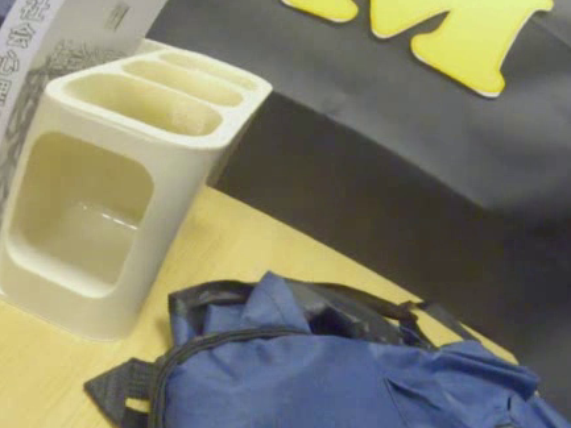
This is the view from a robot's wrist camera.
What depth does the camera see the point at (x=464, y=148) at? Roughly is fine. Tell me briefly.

61 cm from the camera.

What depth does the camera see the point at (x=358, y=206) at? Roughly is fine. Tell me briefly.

66 cm from the camera.

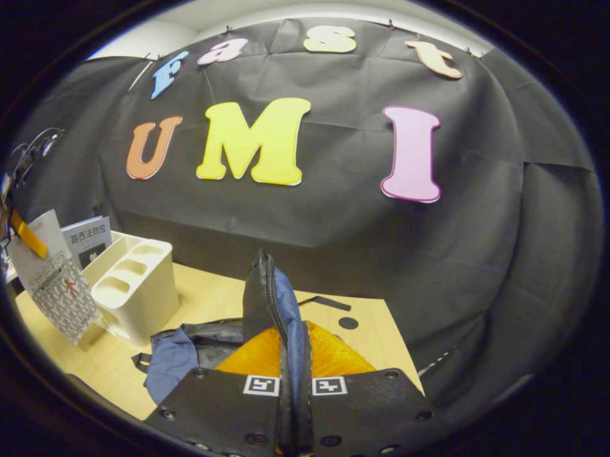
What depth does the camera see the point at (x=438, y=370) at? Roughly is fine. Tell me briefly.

51 cm from the camera.

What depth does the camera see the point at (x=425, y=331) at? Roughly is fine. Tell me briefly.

54 cm from the camera.

